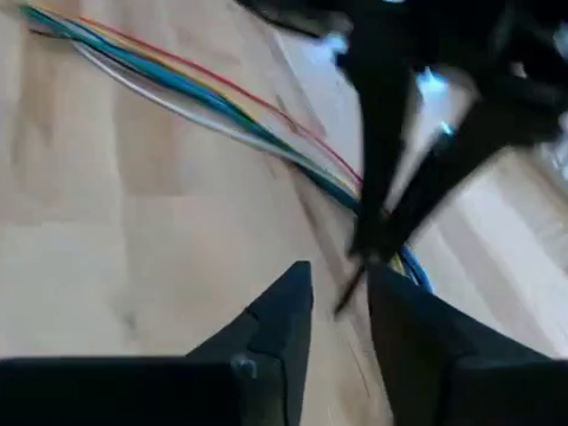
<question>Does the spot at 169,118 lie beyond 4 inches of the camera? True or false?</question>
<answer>true</answer>
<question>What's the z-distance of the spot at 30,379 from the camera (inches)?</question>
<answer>1.4 inches</answer>
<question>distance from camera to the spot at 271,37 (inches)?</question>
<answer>13.0 inches</answer>
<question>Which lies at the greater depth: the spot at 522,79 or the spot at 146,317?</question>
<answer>the spot at 146,317</answer>
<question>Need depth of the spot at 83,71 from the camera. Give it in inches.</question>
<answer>9.0 inches</answer>
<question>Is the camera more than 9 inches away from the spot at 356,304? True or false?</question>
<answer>false</answer>
